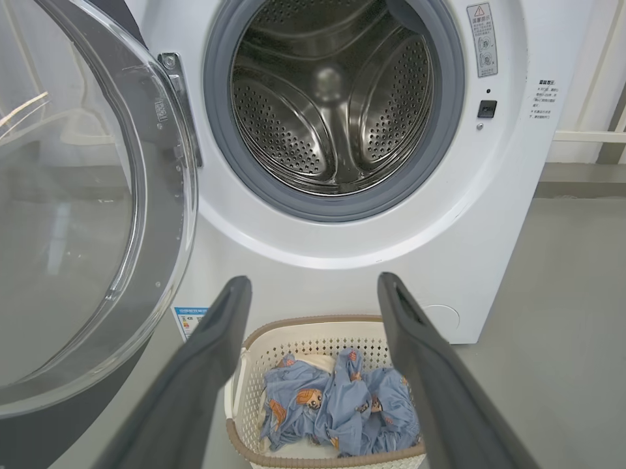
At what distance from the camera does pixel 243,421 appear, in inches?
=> 17.1 inches
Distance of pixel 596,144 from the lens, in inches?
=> 53.0 inches
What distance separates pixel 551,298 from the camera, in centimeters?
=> 76.0 centimeters
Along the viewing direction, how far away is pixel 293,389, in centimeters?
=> 49.0 centimeters
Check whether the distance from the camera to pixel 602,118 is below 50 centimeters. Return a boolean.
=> false
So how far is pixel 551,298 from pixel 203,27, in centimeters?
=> 89.5 centimeters
